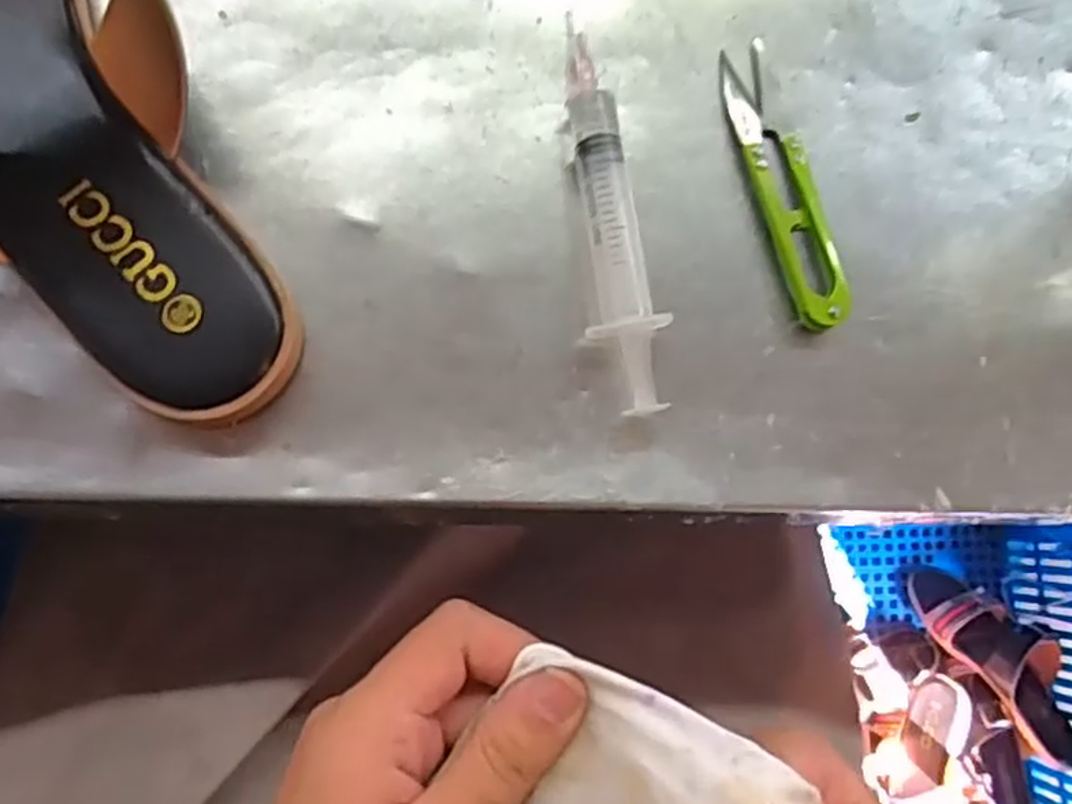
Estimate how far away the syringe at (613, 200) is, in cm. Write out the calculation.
Endpoints: (588, 51), (623, 415)
Actual size ≈ 12.0 cm
Apparent size = √((623 − 588)² + (415 − 51)²) = 366 px
Focal length ≈ 840 px
Depth = focal length × actual size ÷ apparent size = 840 × 12.0 ÷ 366 = 27.5 cm
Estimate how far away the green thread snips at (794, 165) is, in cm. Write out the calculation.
Endpoints: (726, 53), (819, 330)
Actual size ≈ 10.1 cm
Apparent size = √((819 − 726)² + (330 − 53)²) = 292 px
Depth = focal length × actual size ÷ apparent size = 840 × 10.1 ÷ 292 = 29.1 cm
